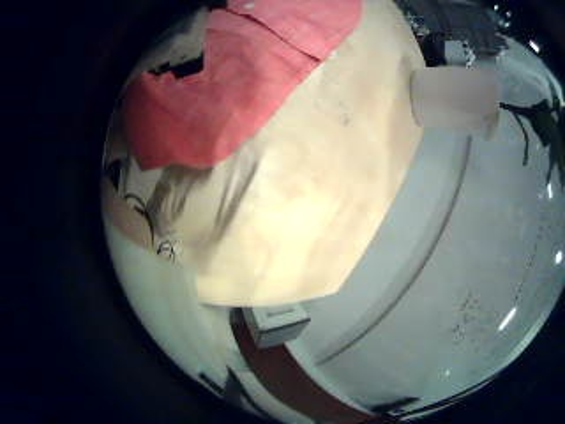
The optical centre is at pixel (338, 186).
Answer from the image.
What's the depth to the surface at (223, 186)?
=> It's 10.3 centimetres away.
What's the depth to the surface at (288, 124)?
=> It's 12.7 centimetres away.
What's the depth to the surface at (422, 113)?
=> It's 26.4 centimetres away.
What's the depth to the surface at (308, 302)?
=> It's 85.6 centimetres away.
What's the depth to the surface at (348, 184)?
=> It's 21.5 centimetres away.
